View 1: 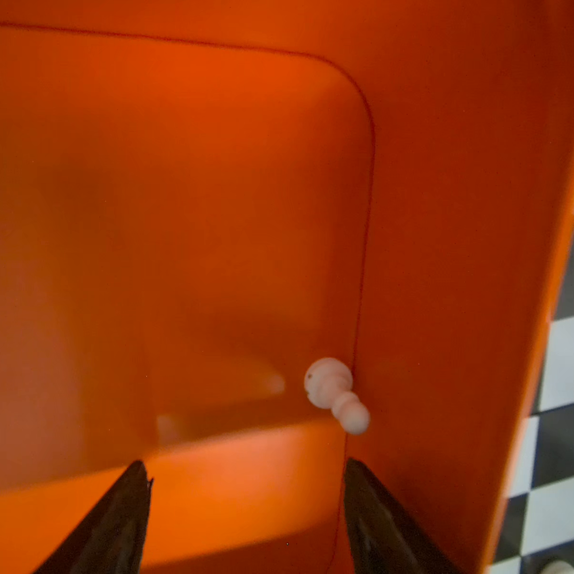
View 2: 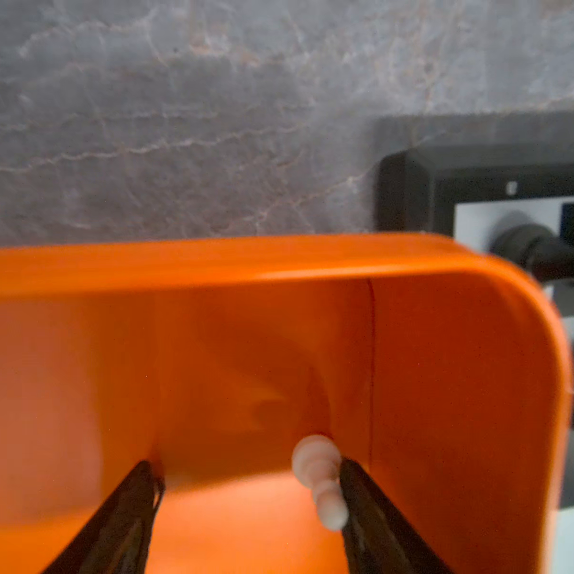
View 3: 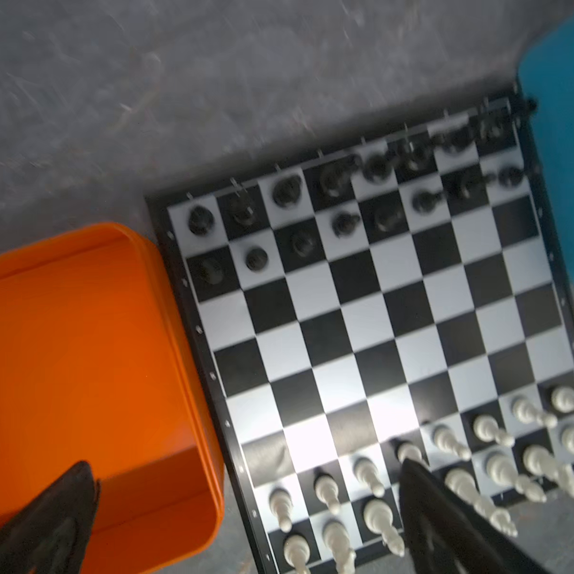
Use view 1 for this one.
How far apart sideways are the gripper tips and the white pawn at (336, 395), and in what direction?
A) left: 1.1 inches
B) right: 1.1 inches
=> B)
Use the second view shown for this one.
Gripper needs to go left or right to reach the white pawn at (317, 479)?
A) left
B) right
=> B)
